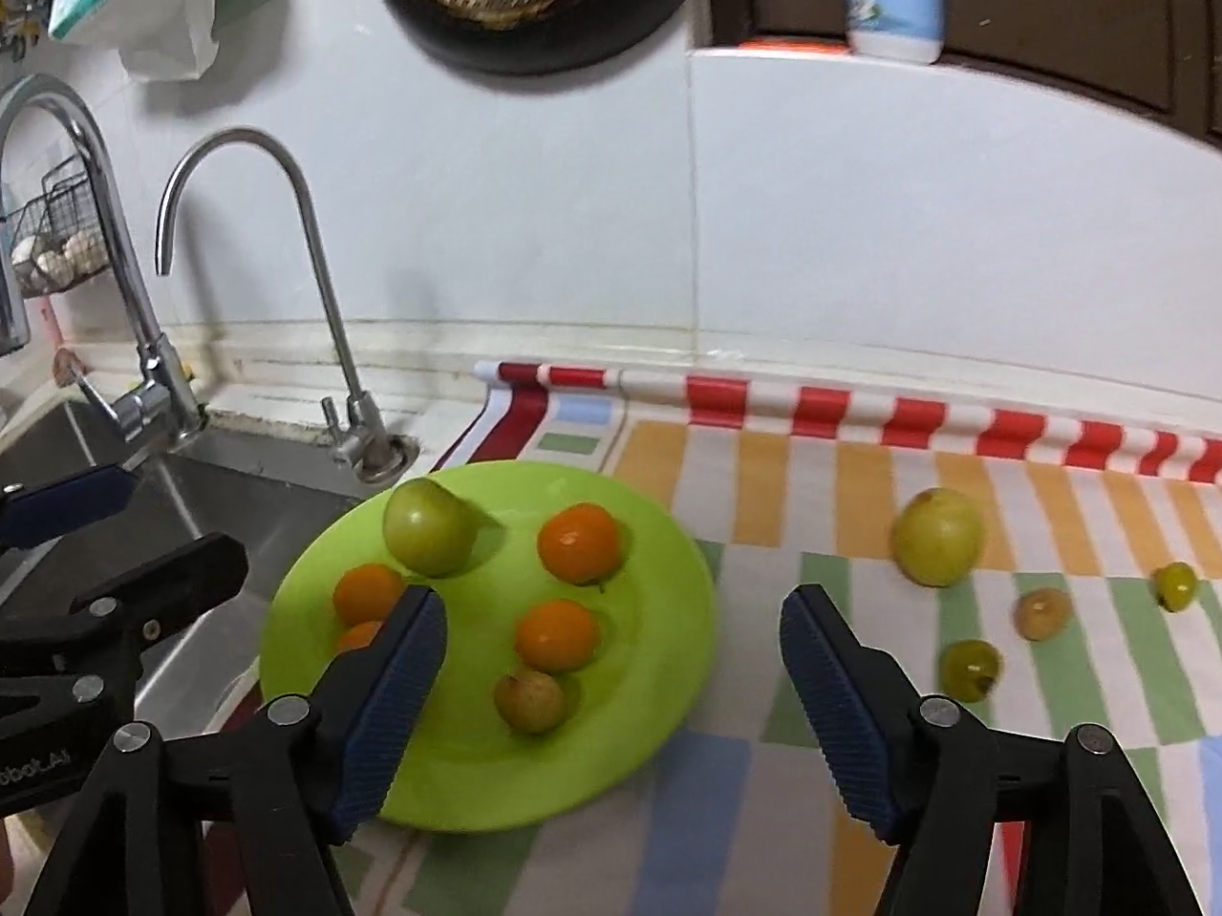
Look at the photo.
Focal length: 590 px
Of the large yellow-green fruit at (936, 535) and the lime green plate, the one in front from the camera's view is the lime green plate.
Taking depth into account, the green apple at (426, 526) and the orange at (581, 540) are 8 centimetres apart.
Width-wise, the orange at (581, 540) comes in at 4 centimetres.
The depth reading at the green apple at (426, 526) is 28 centimetres.
